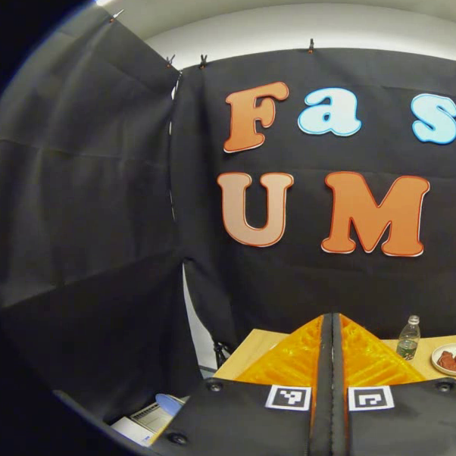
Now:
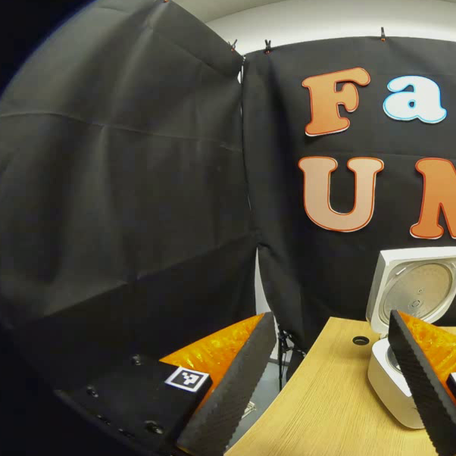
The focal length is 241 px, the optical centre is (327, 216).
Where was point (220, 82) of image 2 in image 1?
[151, 99]
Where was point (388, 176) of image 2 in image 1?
[299, 191]
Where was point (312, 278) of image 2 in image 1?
[235, 291]
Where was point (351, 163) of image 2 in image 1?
[264, 179]
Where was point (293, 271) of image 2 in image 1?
[218, 284]
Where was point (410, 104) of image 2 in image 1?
[325, 117]
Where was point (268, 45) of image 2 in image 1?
[204, 59]
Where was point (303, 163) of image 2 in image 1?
[221, 179]
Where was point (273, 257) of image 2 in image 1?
[199, 271]
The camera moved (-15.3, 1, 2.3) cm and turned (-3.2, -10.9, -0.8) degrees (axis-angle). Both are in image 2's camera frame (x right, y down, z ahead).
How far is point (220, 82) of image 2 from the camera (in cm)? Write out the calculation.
Same point in image 1: (151, 99)
Lens distortion: too large to triangulate
Estimated depth ≈ 75.6 cm
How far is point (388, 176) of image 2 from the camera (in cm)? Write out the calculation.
Same point in image 1: (299, 191)
Lens distortion: too large to triangulate
Estimated depth ≈ 80.8 cm
